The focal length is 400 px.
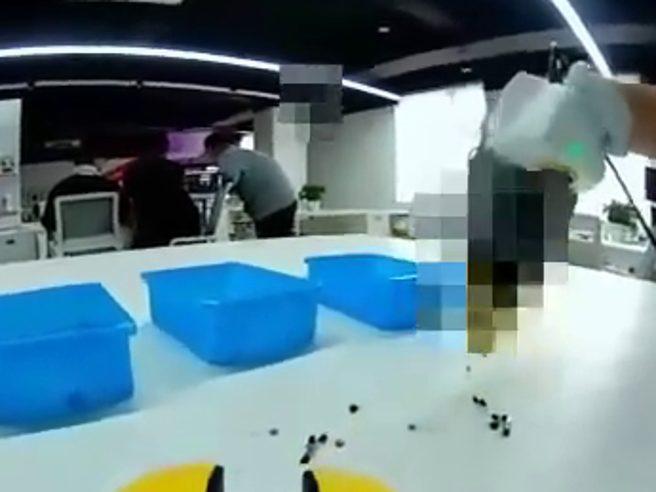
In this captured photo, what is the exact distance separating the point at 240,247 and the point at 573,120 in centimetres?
94.8

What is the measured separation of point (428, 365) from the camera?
31.4cm

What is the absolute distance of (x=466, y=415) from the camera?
0.233 m

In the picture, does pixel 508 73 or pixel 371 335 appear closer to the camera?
pixel 371 335

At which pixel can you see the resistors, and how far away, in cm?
(322, 443), 20.2 cm

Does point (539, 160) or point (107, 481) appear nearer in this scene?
point (107, 481)

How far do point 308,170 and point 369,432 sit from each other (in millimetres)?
5493

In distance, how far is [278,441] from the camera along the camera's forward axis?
201 mm

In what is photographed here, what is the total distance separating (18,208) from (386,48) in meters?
4.083

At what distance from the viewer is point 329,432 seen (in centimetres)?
21.3

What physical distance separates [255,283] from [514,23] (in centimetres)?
396.7

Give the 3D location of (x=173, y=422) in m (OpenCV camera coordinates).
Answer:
(-0.090, 0.106, 0.209)

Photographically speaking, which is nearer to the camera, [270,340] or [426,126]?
[270,340]

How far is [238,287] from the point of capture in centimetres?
45.7

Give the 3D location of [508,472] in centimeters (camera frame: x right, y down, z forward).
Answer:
(10.1, 11.2, 17.1)

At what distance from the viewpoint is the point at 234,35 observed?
3.430m

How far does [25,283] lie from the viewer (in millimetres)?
571

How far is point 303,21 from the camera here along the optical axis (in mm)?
3288
